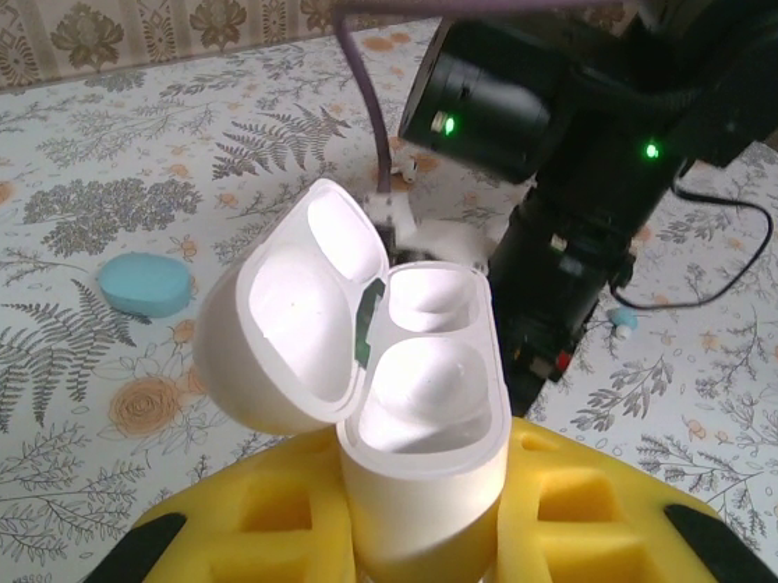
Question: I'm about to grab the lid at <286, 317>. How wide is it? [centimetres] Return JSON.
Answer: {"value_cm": 2.1}

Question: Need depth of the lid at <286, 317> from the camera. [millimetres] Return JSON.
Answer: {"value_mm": 66}

